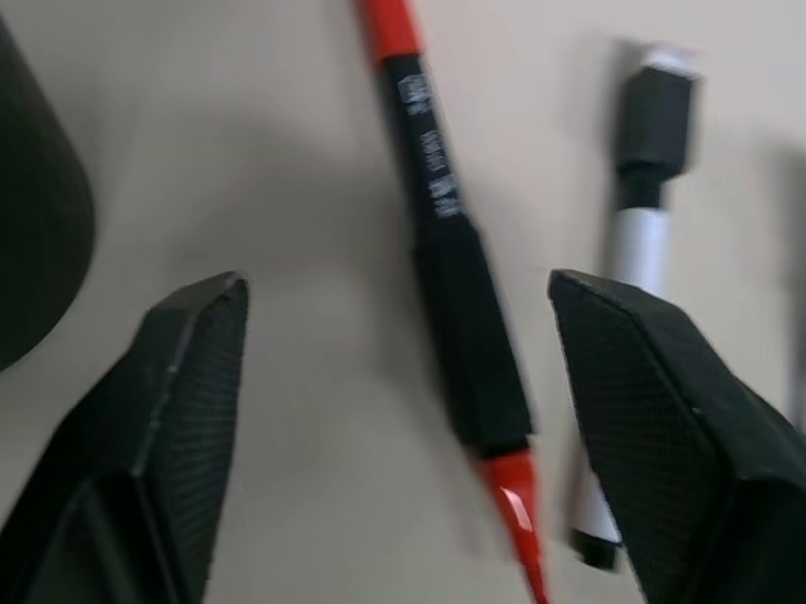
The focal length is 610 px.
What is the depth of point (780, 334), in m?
0.129
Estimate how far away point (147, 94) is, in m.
0.122
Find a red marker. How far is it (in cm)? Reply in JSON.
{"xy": [446, 253], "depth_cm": 11.8}
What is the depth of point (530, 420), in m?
0.110
